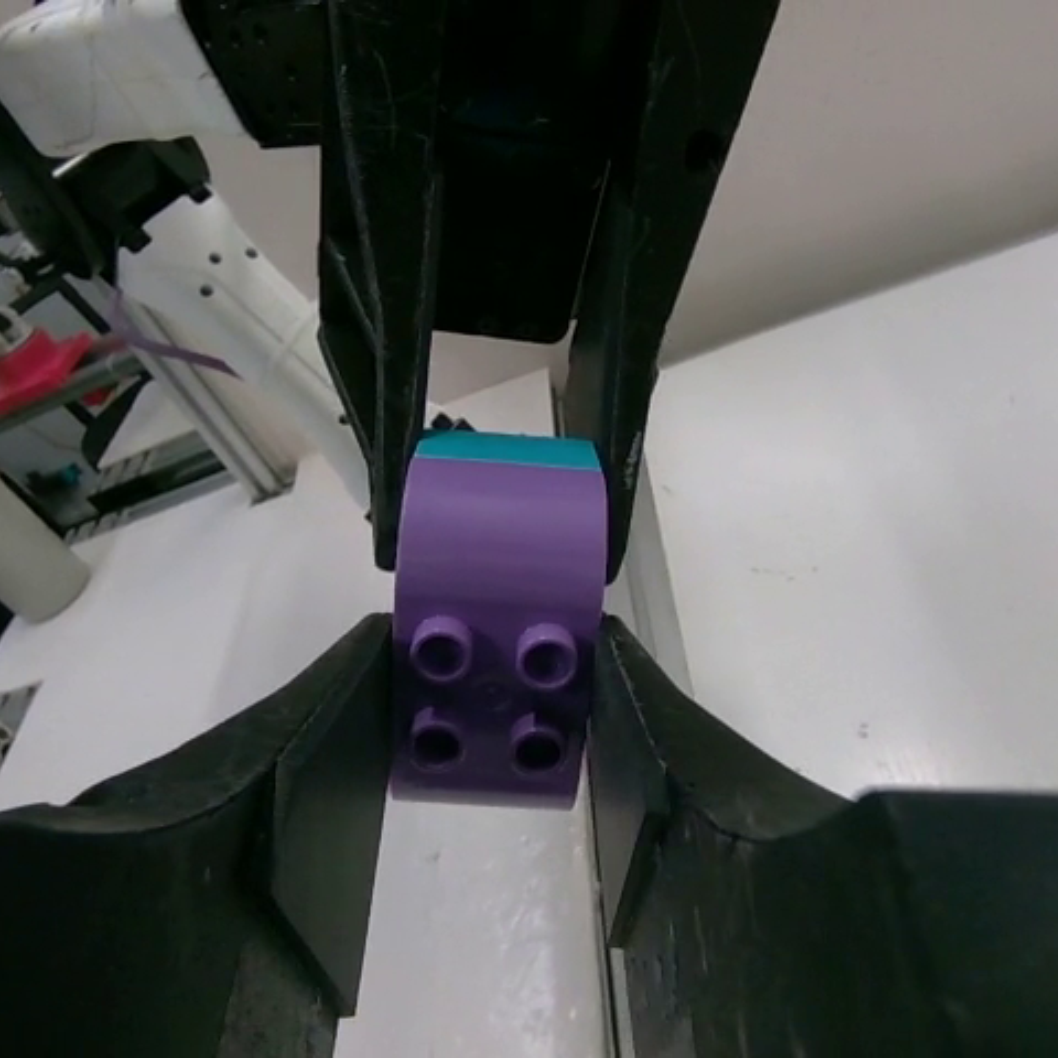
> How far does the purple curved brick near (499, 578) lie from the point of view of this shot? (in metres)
I'd say 0.131 metres.
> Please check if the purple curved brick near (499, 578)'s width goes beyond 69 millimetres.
no
